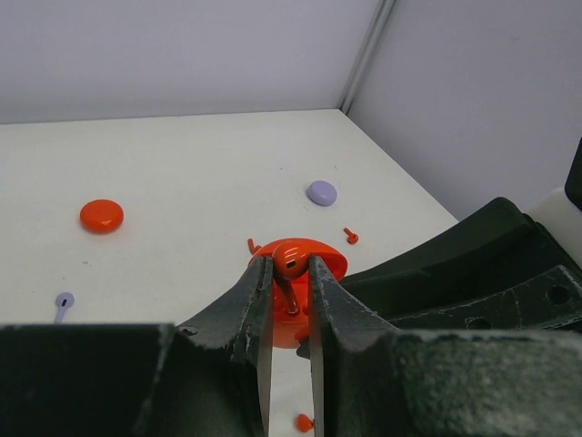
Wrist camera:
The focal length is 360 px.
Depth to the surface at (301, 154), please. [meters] 0.692
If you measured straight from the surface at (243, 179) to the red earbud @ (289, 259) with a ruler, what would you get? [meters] 0.463
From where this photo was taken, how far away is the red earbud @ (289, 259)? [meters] 0.140
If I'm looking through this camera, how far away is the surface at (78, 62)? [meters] 0.535
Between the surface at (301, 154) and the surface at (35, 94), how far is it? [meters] 0.441
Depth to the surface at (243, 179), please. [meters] 0.589
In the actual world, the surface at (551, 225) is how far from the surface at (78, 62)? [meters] 0.627
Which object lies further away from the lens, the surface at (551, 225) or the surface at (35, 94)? surface at (35, 94)
